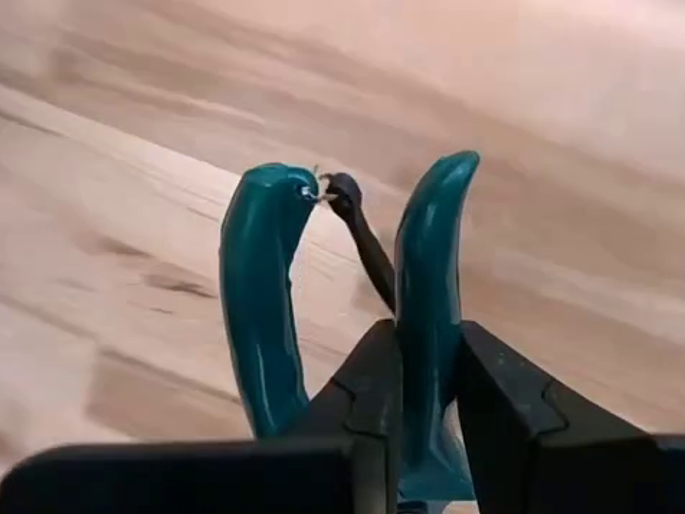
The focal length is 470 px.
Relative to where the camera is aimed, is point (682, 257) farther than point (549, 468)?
Yes

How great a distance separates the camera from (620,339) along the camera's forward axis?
0.154m

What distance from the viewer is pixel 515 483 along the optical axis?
64 mm

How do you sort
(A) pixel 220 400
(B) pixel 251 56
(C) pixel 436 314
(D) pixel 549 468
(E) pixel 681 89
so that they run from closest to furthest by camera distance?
1. (D) pixel 549 468
2. (C) pixel 436 314
3. (E) pixel 681 89
4. (B) pixel 251 56
5. (A) pixel 220 400

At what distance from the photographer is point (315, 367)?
7.50 inches

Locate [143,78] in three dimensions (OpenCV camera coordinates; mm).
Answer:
(-76, -68, 186)

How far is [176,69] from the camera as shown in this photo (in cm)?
18.1

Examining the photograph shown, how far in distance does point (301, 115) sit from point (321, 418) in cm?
13.0

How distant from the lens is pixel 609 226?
14.8 centimetres

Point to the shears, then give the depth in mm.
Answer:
[409, 287], 88 mm

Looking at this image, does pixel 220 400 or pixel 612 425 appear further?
pixel 220 400

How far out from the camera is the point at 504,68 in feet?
0.484

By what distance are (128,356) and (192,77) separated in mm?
123

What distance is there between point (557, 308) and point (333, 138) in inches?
3.95

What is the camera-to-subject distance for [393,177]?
0.166 metres

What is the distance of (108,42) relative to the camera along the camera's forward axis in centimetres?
18.7

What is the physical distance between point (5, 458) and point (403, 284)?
262 millimetres

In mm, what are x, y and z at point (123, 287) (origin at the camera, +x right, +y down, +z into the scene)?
(-93, 13, 209)
